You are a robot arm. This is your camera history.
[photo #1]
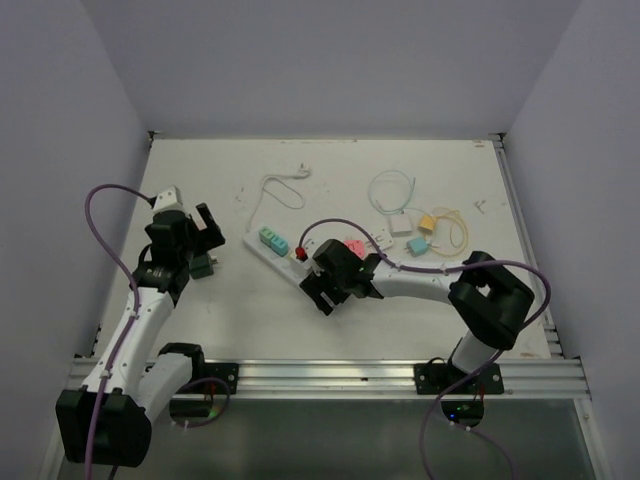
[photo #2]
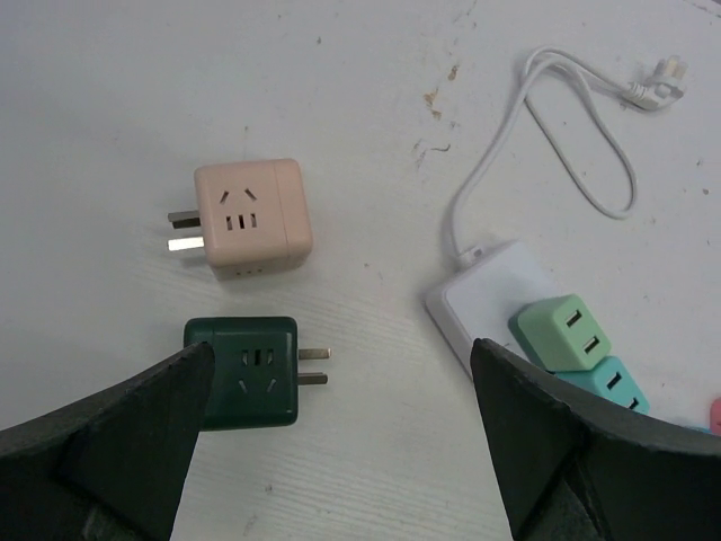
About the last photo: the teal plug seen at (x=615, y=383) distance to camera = 0.26 m
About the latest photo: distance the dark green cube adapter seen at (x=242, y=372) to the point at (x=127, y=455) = 0.13 m
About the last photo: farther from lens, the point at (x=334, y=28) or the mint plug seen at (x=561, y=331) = The point at (x=334, y=28)
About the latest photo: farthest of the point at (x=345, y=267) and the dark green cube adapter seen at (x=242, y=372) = The point at (x=345, y=267)
